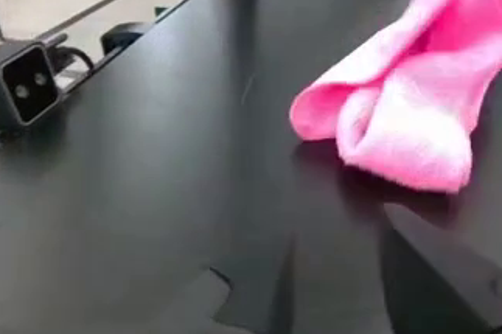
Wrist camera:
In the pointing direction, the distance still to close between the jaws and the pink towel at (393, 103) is 178 millimeters.
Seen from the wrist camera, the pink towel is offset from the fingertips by 49 millimeters right.
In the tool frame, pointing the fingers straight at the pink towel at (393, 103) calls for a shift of 49 millimeters right and 26 millimeters down.
